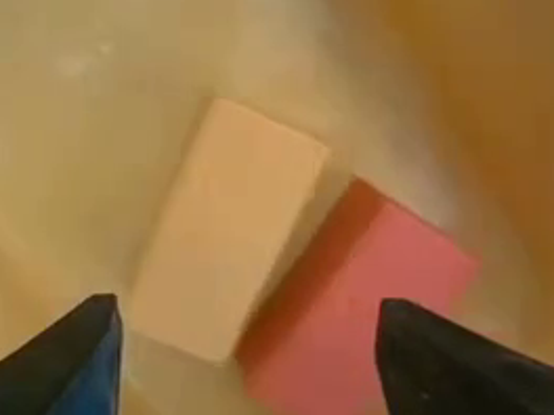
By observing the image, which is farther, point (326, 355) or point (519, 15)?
point (326, 355)

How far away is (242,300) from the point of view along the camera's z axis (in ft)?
0.555

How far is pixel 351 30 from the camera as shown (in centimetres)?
17.9

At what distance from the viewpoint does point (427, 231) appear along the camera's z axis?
0.540 feet

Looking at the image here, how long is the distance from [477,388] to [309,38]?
118mm

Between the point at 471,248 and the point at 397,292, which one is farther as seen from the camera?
the point at 471,248

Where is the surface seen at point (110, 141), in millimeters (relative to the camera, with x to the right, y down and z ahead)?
(-45, -18, 177)

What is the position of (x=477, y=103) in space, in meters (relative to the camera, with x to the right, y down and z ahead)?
(0.046, -0.024, 0.166)

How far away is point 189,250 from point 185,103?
3.9cm

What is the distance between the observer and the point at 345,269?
16.4 centimetres

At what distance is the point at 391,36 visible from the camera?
177 mm

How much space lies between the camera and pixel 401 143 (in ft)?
0.612

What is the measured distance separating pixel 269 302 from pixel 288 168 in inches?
1.68

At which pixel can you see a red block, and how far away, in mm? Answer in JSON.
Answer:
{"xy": [357, 311], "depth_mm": 169}

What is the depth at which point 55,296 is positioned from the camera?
0.181m

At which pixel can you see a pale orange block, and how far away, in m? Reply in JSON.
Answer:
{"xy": [225, 227], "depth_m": 0.167}

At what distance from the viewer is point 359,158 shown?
0.187 m

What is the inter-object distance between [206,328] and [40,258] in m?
0.050
